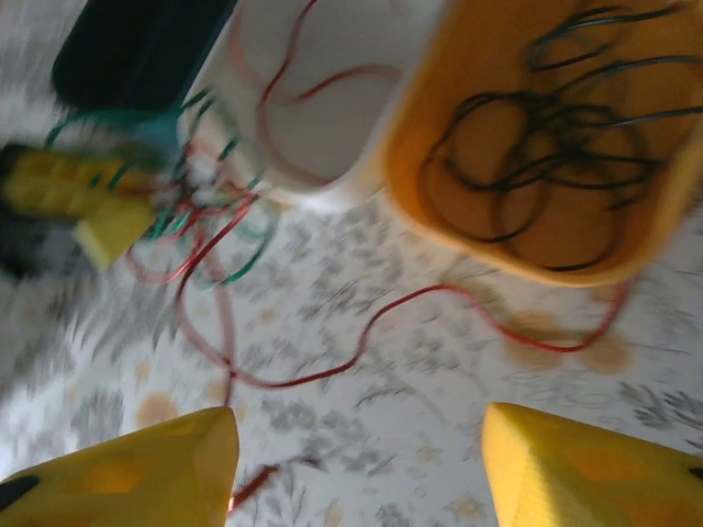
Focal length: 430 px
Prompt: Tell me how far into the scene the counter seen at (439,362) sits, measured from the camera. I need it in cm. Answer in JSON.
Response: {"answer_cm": 28.9}

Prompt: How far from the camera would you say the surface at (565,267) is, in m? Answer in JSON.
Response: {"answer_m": 0.273}

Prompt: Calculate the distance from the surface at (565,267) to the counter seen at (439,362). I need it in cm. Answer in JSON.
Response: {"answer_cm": 10.2}

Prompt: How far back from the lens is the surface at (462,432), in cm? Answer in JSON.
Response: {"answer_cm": 27.5}

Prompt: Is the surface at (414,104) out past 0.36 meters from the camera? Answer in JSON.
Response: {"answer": false}

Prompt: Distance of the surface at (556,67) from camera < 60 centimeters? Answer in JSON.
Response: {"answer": true}

